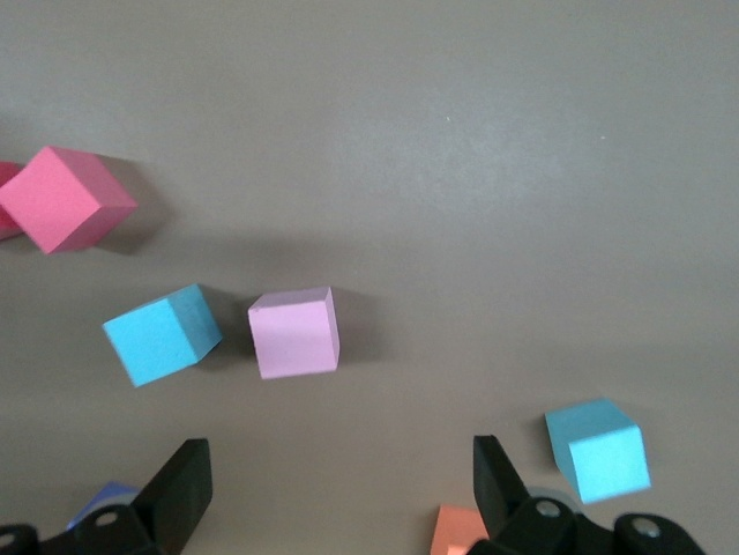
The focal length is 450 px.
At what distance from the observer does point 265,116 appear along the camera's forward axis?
0.385 m

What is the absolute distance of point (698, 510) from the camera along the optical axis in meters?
0.452

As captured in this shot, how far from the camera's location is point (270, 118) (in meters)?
0.385

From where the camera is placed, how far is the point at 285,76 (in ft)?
1.244

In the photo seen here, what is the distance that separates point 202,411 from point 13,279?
0.213 m

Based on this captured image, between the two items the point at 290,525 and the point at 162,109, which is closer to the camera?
the point at 162,109

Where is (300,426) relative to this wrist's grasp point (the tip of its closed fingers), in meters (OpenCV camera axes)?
(-0.059, 0.084, 0.274)

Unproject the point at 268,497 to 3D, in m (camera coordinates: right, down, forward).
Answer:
(-0.105, 0.222, 0.452)

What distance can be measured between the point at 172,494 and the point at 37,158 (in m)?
0.334

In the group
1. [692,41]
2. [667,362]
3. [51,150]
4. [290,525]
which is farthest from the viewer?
[290,525]

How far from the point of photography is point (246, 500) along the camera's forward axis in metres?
0.452

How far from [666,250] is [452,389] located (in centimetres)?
23.5

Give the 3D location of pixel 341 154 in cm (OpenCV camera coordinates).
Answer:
(-2.7, -10.9, 39.0)

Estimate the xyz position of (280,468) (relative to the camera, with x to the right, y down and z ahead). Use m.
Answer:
(-0.092, 0.190, 0.446)

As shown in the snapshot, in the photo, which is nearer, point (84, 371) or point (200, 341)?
point (200, 341)

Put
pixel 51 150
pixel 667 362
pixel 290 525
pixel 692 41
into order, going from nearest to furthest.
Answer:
pixel 51 150, pixel 692 41, pixel 667 362, pixel 290 525

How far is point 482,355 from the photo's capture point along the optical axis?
16.66 inches

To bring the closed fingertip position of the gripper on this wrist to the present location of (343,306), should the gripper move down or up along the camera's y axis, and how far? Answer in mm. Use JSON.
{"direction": "up", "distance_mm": 34}

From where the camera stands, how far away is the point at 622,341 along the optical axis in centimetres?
42.0

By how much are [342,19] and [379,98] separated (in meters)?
0.071

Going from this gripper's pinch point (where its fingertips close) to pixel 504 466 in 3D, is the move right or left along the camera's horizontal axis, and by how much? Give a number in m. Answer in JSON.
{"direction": "right", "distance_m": 0.048}

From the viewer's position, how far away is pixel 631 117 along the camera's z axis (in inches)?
15.11

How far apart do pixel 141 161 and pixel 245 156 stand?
0.093m

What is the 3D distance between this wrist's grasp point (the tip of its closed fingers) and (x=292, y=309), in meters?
0.204

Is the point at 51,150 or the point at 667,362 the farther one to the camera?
the point at 667,362

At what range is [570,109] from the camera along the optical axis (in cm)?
38.3

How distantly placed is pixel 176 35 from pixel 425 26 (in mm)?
210
